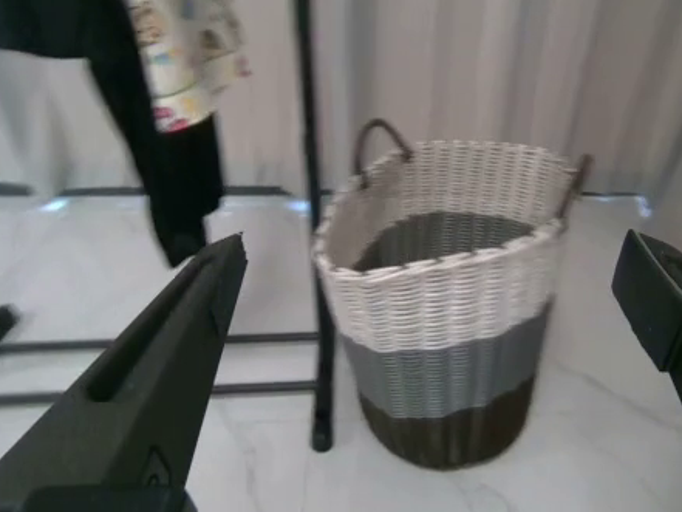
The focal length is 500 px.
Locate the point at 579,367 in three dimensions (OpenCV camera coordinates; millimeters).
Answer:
(507, 238, 1015)

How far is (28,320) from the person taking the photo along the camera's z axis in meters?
1.211

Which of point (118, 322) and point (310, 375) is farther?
point (118, 322)

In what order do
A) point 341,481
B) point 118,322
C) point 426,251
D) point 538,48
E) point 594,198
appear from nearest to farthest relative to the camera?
point 341,481 → point 426,251 → point 118,322 → point 538,48 → point 594,198

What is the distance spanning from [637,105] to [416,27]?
0.736 m

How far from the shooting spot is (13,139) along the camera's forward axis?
1.601 metres

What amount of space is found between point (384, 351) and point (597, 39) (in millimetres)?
1229

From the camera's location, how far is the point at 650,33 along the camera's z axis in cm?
134.7

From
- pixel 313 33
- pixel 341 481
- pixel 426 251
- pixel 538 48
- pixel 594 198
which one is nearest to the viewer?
pixel 313 33

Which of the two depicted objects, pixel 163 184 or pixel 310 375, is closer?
pixel 163 184

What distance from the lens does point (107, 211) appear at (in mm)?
1605

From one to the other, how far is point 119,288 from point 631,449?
3.924 ft

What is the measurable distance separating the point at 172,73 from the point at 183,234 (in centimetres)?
27.9

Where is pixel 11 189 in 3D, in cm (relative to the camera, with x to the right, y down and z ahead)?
(-103.8, -21.0, 169.5)

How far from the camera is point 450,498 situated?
80.3 centimetres

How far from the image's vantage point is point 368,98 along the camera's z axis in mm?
1488

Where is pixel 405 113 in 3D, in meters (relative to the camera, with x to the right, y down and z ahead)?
(0.201, -0.434, 1.523)

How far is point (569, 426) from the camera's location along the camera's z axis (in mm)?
897

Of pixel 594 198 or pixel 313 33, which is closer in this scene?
pixel 313 33

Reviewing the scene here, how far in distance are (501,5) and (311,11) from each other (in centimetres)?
88.3

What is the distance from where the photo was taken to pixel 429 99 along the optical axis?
1494 mm

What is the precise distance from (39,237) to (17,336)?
421 millimetres

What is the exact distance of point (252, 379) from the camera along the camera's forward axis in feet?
3.412
